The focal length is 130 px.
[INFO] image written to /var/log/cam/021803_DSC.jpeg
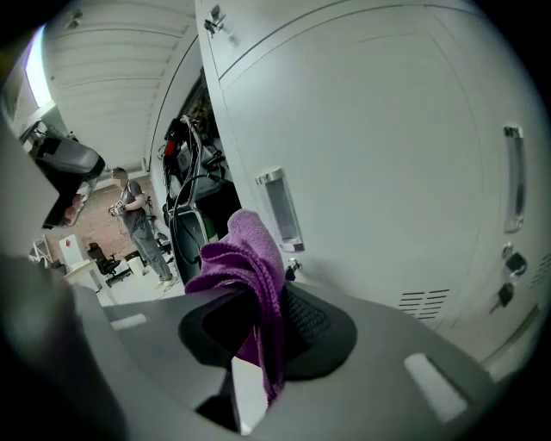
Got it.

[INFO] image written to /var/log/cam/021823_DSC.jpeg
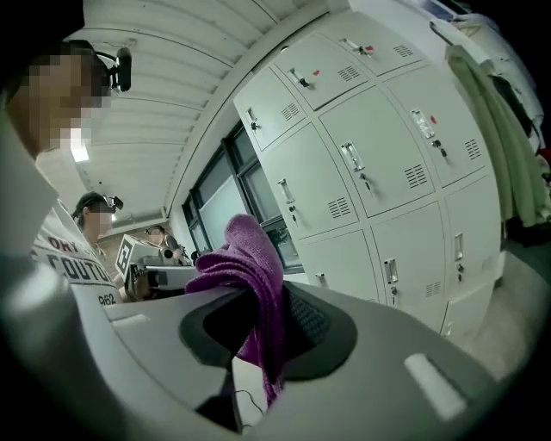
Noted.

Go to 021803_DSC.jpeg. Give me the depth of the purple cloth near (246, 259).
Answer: About 10 cm
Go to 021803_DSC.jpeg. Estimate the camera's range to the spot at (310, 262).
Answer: About 18 cm
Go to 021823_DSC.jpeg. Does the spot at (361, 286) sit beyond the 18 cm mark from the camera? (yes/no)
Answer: Yes
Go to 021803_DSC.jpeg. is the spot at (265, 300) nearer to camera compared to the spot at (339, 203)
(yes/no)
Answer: Yes
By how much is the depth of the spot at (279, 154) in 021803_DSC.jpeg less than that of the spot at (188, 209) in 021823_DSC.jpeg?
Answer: 318 cm
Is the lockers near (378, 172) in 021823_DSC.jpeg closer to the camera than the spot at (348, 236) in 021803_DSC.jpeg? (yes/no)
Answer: No
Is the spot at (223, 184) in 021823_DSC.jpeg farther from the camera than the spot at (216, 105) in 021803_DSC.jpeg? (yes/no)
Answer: Yes
